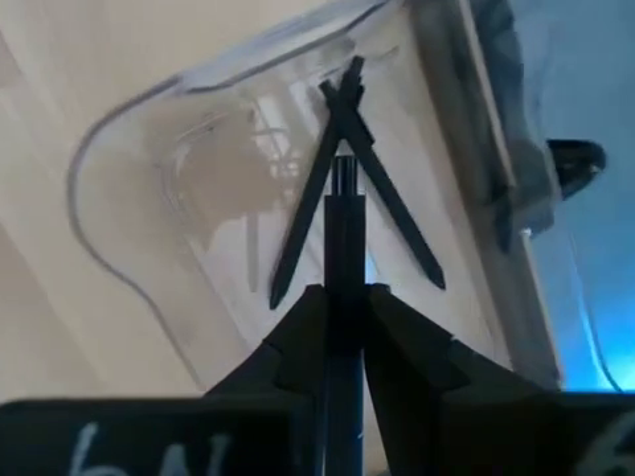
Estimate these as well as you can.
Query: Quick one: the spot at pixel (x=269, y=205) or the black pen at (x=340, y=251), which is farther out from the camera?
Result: Between the black pen at (x=340, y=251) and the spot at pixel (x=269, y=205), the greater distance from the camera belongs to the spot at pixel (x=269, y=205).
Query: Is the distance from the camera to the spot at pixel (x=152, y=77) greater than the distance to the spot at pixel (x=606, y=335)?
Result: No.
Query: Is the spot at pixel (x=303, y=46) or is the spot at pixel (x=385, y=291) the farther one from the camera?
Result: Comparing how far the spot at pixel (x=303, y=46) and the spot at pixel (x=385, y=291) are from the camera, the farther is the spot at pixel (x=303, y=46).
